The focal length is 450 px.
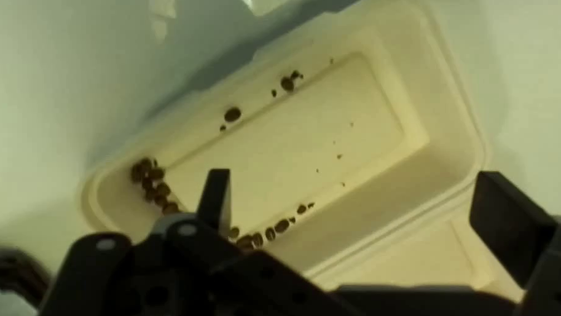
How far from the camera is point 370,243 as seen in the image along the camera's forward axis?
1.046 feet

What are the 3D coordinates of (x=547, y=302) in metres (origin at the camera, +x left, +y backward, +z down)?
(-0.049, -0.086, 0.027)

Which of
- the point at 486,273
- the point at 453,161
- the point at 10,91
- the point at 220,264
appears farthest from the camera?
the point at 486,273

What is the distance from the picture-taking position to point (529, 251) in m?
0.131

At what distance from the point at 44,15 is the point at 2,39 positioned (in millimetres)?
29

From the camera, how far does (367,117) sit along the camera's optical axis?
1.047 feet

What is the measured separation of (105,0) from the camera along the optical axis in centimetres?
25.8

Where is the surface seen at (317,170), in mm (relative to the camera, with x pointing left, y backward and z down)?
(-27, -330, 9)

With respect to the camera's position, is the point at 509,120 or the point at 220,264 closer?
the point at 220,264

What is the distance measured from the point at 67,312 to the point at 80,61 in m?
0.220

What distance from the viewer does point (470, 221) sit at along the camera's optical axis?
165mm

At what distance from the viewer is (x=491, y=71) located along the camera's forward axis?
322mm

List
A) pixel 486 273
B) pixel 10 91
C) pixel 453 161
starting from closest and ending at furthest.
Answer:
pixel 10 91 → pixel 453 161 → pixel 486 273

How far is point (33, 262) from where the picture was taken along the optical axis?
1.051ft

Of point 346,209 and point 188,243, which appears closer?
point 188,243

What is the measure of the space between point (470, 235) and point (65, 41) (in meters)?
0.327

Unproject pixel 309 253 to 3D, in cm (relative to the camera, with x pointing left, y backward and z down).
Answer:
(-2.1, -33.0, 6.9)

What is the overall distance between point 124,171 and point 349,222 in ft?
0.533

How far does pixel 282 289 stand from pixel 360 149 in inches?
9.84

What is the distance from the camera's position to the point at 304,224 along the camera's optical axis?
0.345 meters

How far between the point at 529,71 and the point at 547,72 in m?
0.014

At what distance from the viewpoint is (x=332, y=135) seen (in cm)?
32.0

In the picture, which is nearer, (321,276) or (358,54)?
(358,54)
